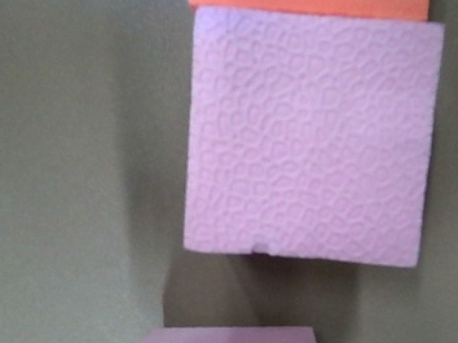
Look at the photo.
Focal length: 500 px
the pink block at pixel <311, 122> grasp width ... 58 millimeters
